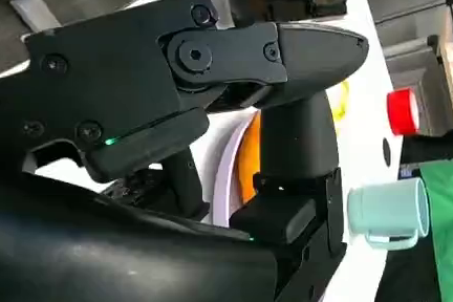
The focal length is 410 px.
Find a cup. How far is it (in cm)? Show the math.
Pixel: (390, 213)
Edges: (383, 184), (395, 250)
Span in pixels = √((395 - 383)² + (250 - 184)²) = 67 px
Actual span ≈ 9.1 cm
Distance = focal length · actual span / span in pixels = 410 · 9.1 / 67 = 55.7 cm
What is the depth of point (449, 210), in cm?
108.9
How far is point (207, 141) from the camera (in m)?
0.32
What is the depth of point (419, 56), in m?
1.74
